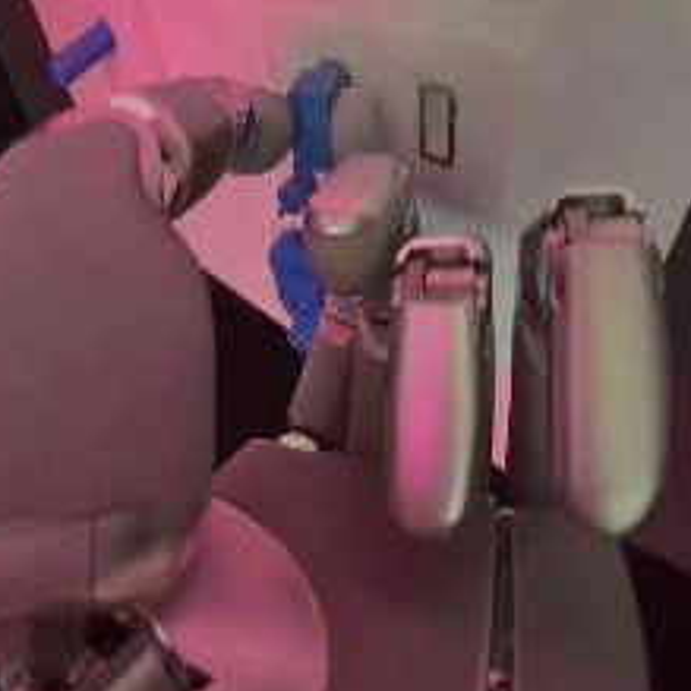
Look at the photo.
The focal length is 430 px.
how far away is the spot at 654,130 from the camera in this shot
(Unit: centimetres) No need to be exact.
9 centimetres.
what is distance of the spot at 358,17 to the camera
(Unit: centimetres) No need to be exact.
11 centimetres.
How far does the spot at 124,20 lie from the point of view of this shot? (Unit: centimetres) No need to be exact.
17 centimetres.
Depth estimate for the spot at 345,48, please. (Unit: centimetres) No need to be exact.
12 centimetres.
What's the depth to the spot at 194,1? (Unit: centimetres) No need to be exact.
14 centimetres.
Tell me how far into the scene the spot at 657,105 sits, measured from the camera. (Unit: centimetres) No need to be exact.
9 centimetres.
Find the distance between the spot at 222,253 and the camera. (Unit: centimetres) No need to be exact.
31 centimetres.
